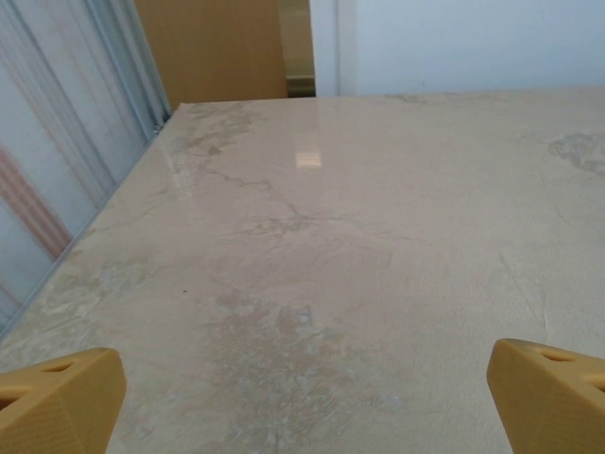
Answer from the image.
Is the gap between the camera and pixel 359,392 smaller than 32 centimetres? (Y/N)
Y
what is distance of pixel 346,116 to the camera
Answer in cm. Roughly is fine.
46 centimetres
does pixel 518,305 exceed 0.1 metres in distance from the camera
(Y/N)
Y
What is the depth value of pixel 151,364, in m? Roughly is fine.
0.24 metres
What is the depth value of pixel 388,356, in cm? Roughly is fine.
23 centimetres
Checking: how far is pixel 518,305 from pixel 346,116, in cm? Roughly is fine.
30 centimetres
